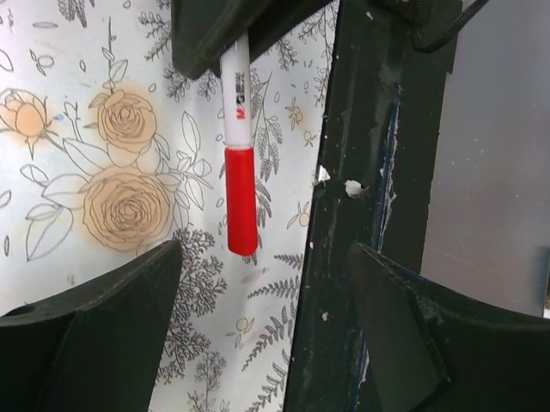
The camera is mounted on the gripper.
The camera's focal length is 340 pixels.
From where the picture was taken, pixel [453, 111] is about 0.291 m away.
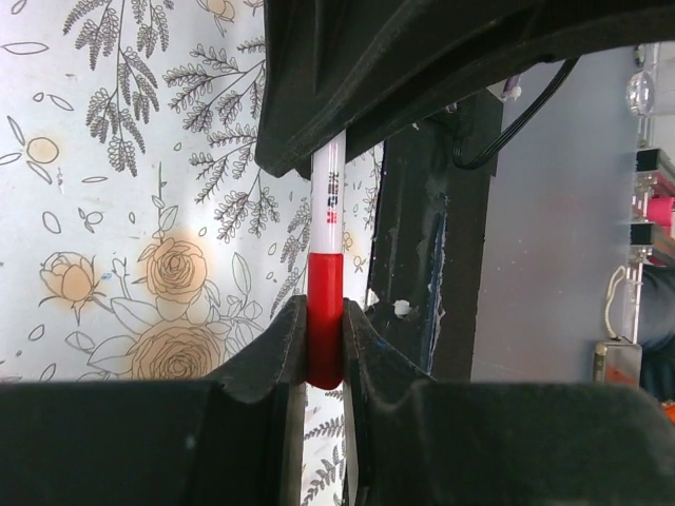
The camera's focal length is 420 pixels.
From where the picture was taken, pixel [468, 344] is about 0.320 m away.
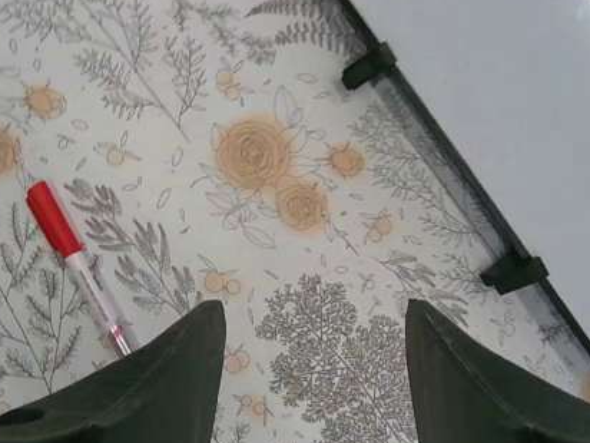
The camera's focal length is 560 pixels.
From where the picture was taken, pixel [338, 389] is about 0.331 m away.
